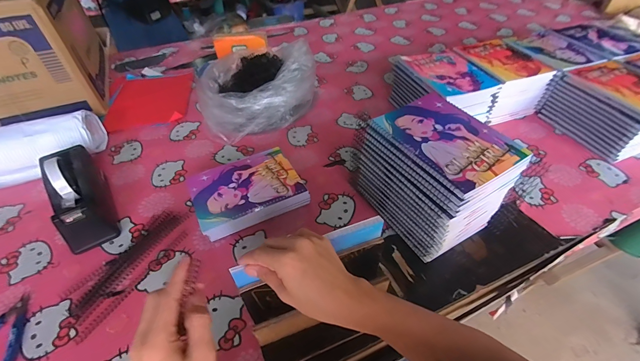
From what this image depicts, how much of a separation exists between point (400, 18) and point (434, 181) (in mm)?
1196

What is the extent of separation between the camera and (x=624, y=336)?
1.306 meters

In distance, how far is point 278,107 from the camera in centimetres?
73.3

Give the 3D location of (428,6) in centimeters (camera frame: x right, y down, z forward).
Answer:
(51.4, -81.7, 144.0)

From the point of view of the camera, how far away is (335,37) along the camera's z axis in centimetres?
119.9

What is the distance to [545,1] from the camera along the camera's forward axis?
1502mm

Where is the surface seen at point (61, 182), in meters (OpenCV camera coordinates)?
(-0.456, 0.003, 0.538)

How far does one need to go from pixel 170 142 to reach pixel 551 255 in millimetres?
852

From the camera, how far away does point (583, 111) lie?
0.716 metres

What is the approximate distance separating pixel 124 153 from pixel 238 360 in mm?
576

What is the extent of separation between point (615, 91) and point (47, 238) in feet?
3.970

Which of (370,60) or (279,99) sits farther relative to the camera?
(370,60)

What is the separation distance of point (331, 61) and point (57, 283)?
925mm

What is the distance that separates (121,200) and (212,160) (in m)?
0.201

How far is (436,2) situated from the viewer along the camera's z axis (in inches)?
57.93

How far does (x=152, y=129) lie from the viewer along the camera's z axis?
2.645 ft

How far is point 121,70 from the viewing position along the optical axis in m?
1.061

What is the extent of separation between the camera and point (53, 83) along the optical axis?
29.72 inches

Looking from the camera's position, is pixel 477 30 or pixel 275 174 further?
pixel 477 30

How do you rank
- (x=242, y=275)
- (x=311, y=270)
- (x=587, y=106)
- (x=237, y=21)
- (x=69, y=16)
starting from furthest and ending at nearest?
1. (x=237, y=21)
2. (x=69, y=16)
3. (x=587, y=106)
4. (x=242, y=275)
5. (x=311, y=270)

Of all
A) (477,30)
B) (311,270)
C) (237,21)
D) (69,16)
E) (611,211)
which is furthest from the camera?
(237,21)

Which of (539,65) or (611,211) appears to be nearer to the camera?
(611,211)

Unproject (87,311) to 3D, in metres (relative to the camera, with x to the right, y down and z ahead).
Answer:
(-0.363, 0.203, 0.476)
